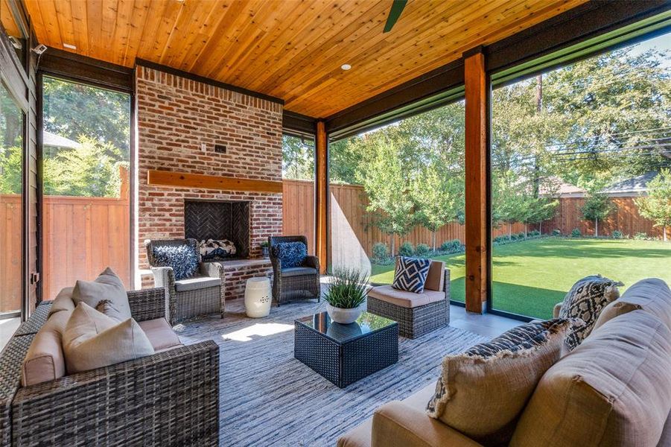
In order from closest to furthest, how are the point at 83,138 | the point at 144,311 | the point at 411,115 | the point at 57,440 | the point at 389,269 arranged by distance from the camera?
the point at 57,440
the point at 144,311
the point at 83,138
the point at 411,115
the point at 389,269

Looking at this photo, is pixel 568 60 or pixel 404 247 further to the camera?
pixel 404 247

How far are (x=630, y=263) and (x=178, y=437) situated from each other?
4.00 meters

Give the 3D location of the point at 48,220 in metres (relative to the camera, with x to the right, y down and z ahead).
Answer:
(-3.36, -0.03, 3.69)

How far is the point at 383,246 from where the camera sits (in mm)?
5949

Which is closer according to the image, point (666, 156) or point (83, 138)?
point (666, 156)

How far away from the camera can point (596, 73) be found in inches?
123

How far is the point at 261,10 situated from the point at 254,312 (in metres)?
3.18

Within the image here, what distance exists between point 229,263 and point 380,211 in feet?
9.37

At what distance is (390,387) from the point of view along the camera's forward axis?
7.32 feet

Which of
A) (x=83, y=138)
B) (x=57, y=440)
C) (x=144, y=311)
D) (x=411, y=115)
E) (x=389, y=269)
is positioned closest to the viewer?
(x=57, y=440)

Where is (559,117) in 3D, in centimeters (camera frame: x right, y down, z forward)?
(241, -114, 338)

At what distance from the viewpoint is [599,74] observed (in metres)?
3.11

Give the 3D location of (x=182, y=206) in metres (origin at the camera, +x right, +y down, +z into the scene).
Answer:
(-2.13, -0.23, 4.39)

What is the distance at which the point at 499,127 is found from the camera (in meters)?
3.78

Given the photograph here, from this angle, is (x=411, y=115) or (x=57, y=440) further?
(x=411, y=115)

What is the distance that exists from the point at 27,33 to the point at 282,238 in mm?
3499

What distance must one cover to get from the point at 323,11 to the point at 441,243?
3.59 metres

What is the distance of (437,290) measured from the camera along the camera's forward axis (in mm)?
3346

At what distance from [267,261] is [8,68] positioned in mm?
3346

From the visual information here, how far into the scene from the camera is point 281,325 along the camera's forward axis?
11.5 feet

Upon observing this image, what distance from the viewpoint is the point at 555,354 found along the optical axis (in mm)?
1003

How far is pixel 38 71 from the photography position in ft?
11.9
